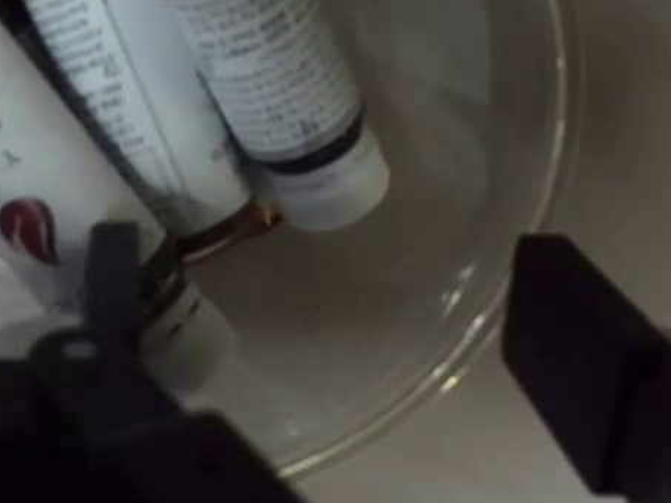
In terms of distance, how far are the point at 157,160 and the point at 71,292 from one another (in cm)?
2.7

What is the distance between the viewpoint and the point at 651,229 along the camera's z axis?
29.0 cm

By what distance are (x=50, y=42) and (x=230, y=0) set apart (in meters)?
0.031

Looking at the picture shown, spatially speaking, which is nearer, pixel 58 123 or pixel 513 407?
pixel 58 123

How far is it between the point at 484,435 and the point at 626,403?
0.159 m

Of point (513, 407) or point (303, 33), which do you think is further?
point (513, 407)

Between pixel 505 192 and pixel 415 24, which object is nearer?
pixel 415 24

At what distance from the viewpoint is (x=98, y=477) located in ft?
0.335

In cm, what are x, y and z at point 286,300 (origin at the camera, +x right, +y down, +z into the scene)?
(-1.2, 1.1, 25.4)

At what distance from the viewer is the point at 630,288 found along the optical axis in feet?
0.970

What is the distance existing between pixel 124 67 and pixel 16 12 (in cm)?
2.1

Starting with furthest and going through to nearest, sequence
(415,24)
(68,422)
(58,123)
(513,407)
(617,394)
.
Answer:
(513,407) > (415,24) > (58,123) > (617,394) > (68,422)

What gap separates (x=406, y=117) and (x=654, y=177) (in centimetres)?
7.4

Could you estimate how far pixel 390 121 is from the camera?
0.243m

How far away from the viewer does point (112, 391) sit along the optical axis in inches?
4.49

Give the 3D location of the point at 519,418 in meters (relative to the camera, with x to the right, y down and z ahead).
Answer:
(0.046, 0.043, 0.299)

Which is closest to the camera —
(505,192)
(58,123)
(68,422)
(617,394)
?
(68,422)

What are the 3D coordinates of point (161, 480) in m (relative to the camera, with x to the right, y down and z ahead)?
(-0.015, 0.020, 0.094)

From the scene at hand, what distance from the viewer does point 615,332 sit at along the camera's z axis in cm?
14.2

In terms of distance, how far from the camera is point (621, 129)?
273 mm

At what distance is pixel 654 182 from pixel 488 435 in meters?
0.077

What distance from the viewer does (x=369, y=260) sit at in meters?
0.257

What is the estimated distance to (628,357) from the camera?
0.140 m
